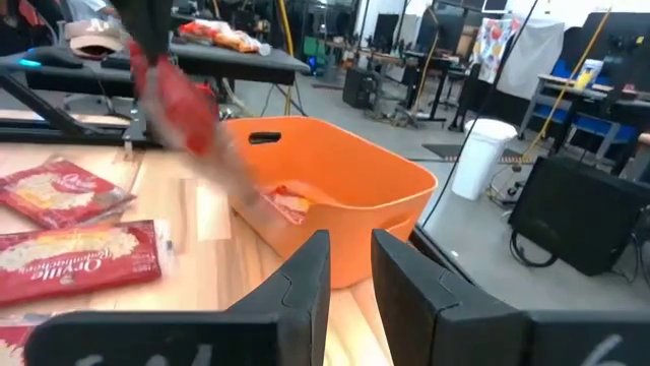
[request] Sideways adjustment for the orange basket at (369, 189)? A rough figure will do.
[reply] Right: 0.06 m
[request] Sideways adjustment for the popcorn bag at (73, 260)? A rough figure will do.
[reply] Left: 0.27 m
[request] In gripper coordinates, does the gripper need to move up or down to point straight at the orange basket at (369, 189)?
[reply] Down
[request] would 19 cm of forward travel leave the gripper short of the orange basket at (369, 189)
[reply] Yep
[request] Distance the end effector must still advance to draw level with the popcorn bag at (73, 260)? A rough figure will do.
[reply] About 0.19 m
